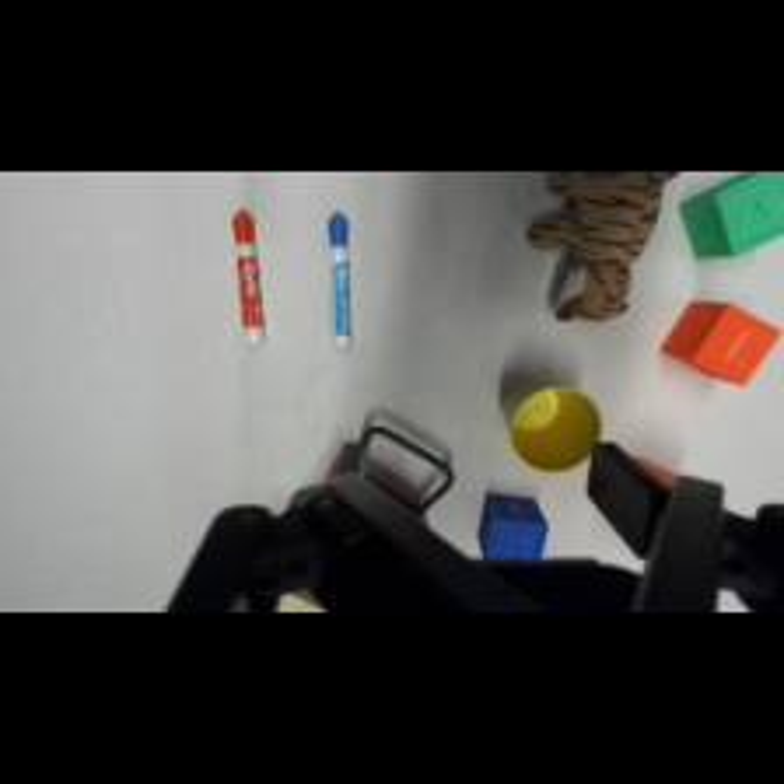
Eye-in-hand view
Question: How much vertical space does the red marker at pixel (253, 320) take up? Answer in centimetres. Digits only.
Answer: 1.6

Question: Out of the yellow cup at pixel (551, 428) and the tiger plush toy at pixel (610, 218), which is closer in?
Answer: tiger plush toy

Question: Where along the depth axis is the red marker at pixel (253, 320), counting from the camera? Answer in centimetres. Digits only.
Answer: 42.4

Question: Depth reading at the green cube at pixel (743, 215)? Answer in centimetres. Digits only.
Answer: 35.2

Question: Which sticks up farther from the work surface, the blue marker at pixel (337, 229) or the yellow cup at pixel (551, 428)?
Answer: yellow cup

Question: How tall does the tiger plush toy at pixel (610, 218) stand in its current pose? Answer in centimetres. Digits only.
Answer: 7.2

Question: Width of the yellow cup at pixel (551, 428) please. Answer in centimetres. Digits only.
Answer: 9.0

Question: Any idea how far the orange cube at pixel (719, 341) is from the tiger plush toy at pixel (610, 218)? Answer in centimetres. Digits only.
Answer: 15.1

